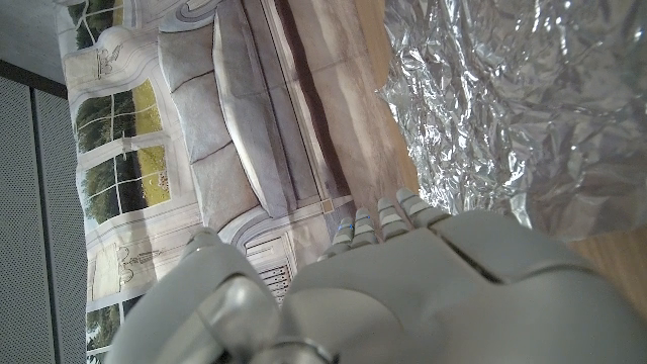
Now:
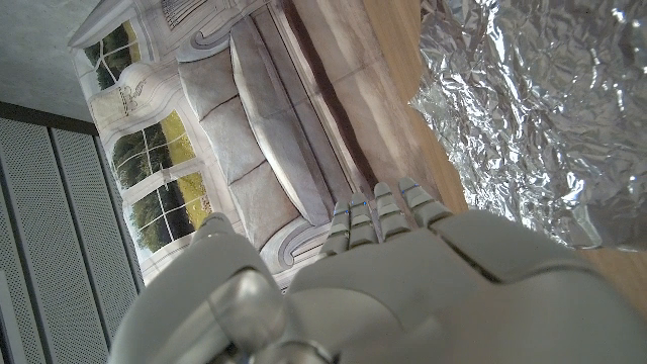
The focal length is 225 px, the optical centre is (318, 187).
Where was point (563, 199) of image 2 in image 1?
[504, 187]
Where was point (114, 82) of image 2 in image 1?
[93, 43]
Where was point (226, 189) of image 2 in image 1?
[188, 167]
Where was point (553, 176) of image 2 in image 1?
[497, 161]
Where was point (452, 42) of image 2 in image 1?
[412, 12]
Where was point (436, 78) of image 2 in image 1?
[397, 57]
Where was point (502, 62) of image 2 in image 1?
[452, 21]
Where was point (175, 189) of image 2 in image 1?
[133, 160]
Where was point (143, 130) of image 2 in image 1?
[112, 96]
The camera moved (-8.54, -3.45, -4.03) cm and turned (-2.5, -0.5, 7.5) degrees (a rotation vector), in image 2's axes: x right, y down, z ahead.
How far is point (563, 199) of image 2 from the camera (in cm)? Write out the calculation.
Match in image 1: (504, 187)
Lens distortion: small
With the camera's turn undone = (504, 187) rotated by (2.5, 0.5, -7.5) degrees = (506, 152)
Parallax in x = 506 − 563 = -57 px
Pixels from centre = 506 − 318 = 188 px
Depth = (focal length × move right − pixels from centre × move ahead) / parallax = (225 × (-8.54) − 188 × (-4.03)) / (-57) = (-1921.5 − (-757.64)) / (-57) = -1163.86 / (-57) = 20.4 cm
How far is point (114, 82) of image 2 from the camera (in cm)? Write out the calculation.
Match in image 1: (93, 43)
Lens distortion: small, but non-square pixels can throw off triangulation
Depth by eye ≈ 73.1 cm
